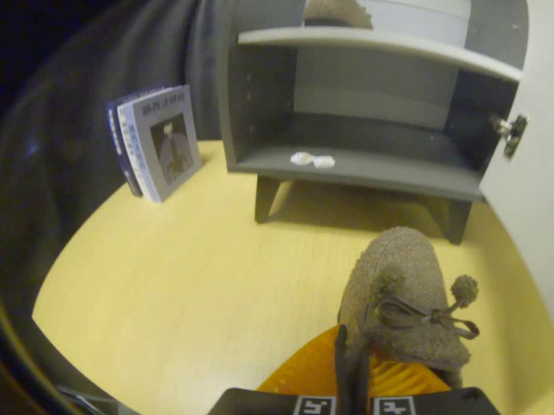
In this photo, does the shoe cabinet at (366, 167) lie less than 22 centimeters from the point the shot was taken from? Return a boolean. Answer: False
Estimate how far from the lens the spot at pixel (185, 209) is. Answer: Approx. 47.9 centimeters
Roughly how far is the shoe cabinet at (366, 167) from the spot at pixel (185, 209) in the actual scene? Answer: Approx. 35.0 centimeters
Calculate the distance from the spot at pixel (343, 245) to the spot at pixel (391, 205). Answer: Approx. 14.6 centimeters
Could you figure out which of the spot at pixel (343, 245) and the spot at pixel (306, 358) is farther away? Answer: The spot at pixel (343, 245)
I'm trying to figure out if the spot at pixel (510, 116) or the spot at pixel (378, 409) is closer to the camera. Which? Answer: The spot at pixel (378, 409)
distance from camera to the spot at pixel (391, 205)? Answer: Approx. 41.6 centimeters
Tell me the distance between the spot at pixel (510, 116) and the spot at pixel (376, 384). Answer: Approx. 31.6 centimeters
